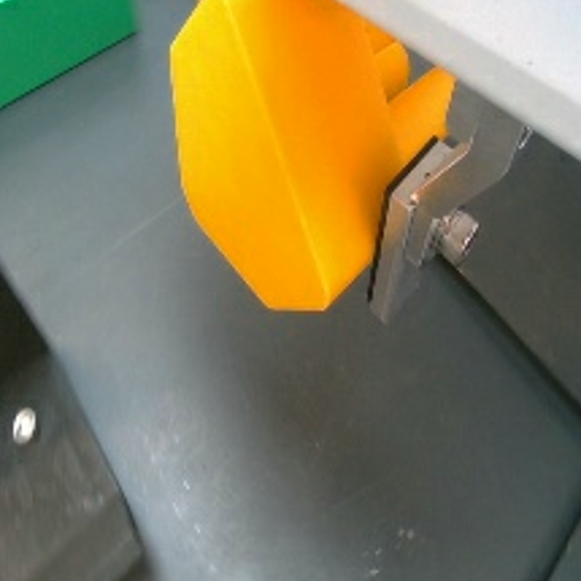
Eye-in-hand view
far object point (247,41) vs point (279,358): point (279,358)
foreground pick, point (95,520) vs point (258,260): point (258,260)
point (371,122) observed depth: 0.12 meters
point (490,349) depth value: 0.25 meters
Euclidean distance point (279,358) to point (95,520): 0.10 meters
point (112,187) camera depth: 0.27 meters
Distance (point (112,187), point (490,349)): 0.25 meters
